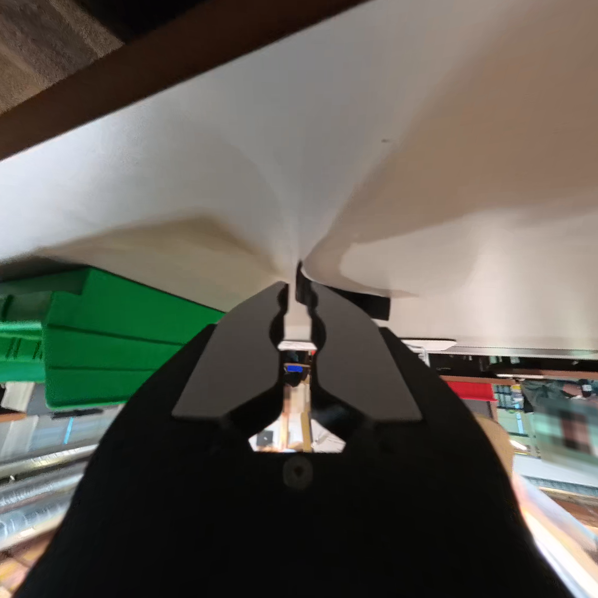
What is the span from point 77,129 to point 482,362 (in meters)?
2.071

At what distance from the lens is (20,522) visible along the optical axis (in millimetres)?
3294

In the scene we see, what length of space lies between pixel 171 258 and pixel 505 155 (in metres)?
0.182

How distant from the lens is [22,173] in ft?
0.333

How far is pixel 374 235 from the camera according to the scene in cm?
12.9

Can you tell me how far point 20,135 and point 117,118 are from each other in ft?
0.166

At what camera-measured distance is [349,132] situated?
0.075 meters

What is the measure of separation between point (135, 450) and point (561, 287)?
25.7cm

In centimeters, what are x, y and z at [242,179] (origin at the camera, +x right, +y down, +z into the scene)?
(-2.2, -4.6, 9.7)

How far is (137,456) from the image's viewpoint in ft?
0.183

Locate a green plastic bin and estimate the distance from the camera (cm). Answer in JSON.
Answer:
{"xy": [113, 339], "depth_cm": 20.5}

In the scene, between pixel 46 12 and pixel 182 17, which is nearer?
pixel 182 17

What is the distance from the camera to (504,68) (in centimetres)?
5.7

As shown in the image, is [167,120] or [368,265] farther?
[368,265]

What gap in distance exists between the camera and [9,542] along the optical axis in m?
3.159

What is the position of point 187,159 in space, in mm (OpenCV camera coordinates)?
(-40, -49, 89)

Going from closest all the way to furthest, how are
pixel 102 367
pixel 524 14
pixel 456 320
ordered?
pixel 524 14 → pixel 102 367 → pixel 456 320

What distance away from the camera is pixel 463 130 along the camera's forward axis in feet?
0.236
